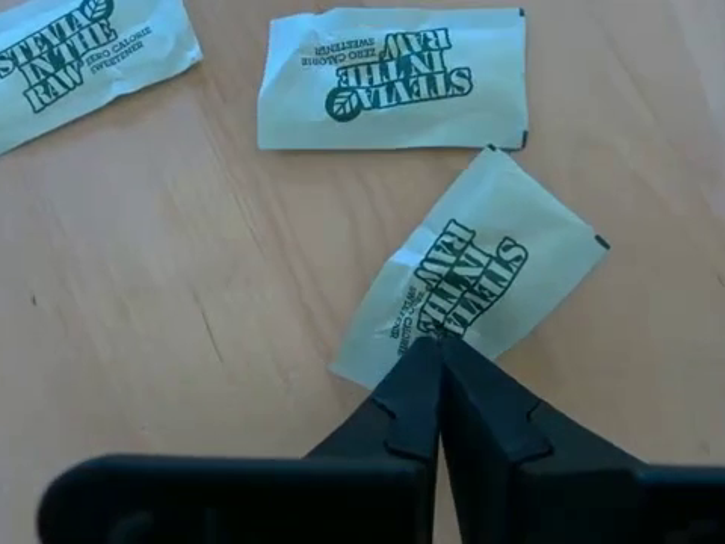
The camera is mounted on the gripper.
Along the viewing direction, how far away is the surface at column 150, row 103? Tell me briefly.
The range from the camera to the surface at column 150, row 103 is 12.2cm.
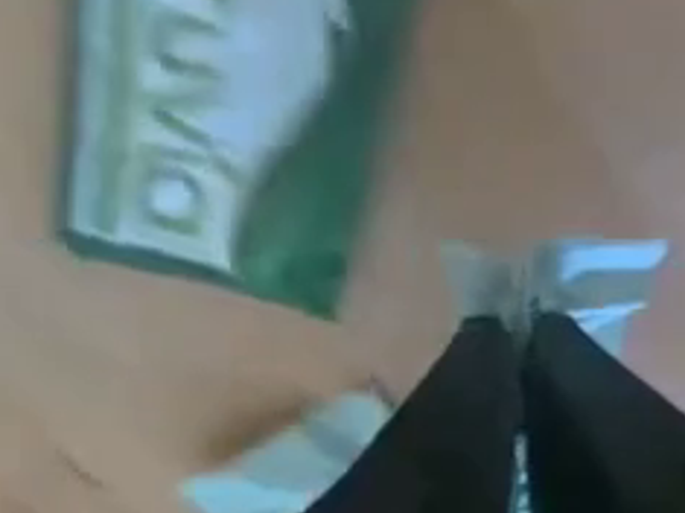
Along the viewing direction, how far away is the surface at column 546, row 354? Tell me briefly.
The range from the camera to the surface at column 546, row 354 is 8.9cm.
